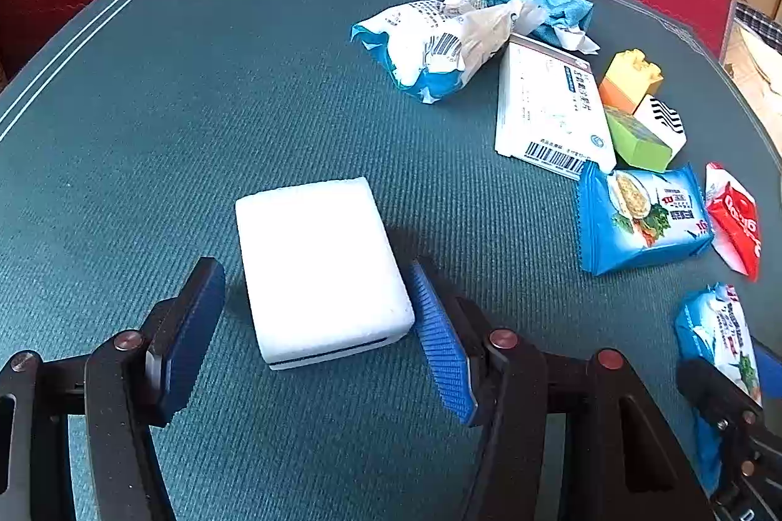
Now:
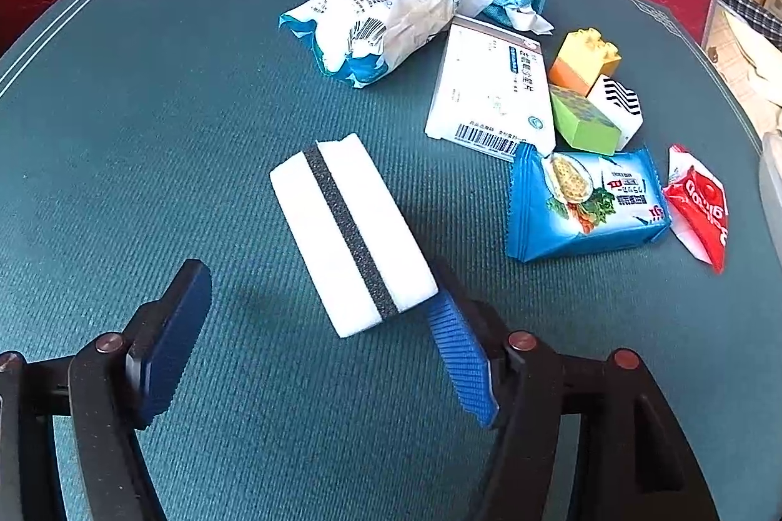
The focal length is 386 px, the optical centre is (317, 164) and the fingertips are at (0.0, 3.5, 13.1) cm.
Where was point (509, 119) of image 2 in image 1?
[575, 138]
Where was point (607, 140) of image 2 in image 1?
[660, 158]
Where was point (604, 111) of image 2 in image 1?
[653, 130]
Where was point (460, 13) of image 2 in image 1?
[516, 31]
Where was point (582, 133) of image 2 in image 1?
[639, 151]
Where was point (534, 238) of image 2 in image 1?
[604, 252]
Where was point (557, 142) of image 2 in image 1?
[617, 160]
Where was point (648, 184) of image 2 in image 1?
[694, 200]
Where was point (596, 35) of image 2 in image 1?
[641, 56]
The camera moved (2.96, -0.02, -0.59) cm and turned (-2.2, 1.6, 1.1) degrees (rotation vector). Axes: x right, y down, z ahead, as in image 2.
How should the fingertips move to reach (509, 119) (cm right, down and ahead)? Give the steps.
Same point in image 1: (575, 138)
Lens distortion: too large to triangulate
Depth ≈ 16.6 cm
Right of the camera ≈ 9.1 cm
Down from the camera ≈ -2.1 cm
From the fingertips = (right, down, depth) - fingertips = (9.1, -2.1, 16.6) - (0.0, 3.5, 13.1) = (9.1, -5.6, 3.5) cm
Is that point where the fingertips would close? no
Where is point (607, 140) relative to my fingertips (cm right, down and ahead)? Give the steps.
Same point in image 1: (660, 158)
Lens distortion: too large to triangulate
Depth ≈ 15.1 cm
Right of the camera ≈ 14.3 cm
Down from the camera ≈ -1.2 cm
From the fingertips = (right, down, depth) - fingertips = (14.3, -1.2, 15.1) - (0.0, 3.5, 13.1) = (14.3, -4.7, 2.0) cm
Is that point where the fingertips would close? no
